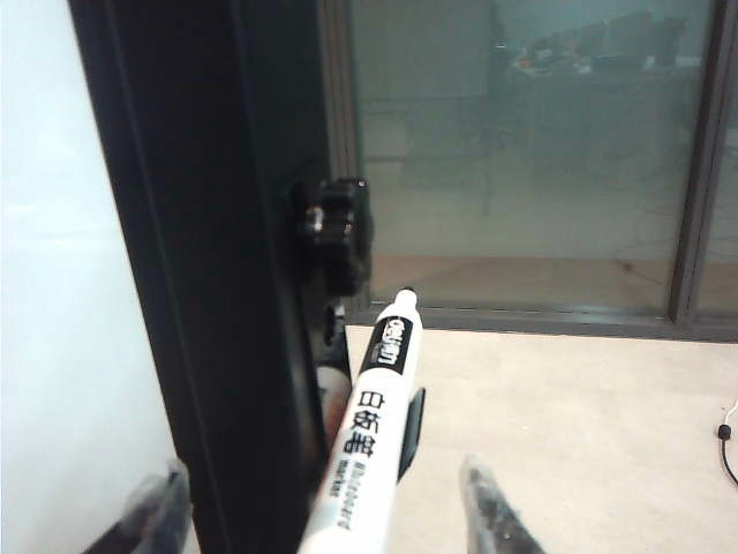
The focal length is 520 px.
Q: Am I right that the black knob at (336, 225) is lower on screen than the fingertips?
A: No.
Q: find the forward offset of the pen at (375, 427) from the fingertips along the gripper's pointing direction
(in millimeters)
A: Approximately 22 millimeters.
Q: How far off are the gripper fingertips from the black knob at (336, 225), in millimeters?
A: The fingertips are 47 millimeters from the black knob at (336, 225).
